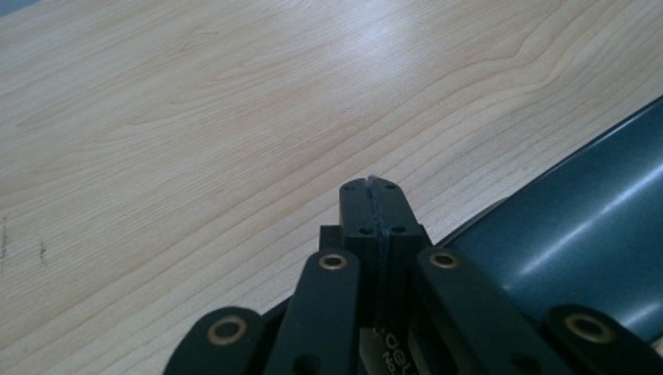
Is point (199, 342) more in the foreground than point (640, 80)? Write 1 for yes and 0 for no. 1
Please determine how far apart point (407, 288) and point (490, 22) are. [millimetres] 212 mm
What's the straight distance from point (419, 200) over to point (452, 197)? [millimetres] 16 mm
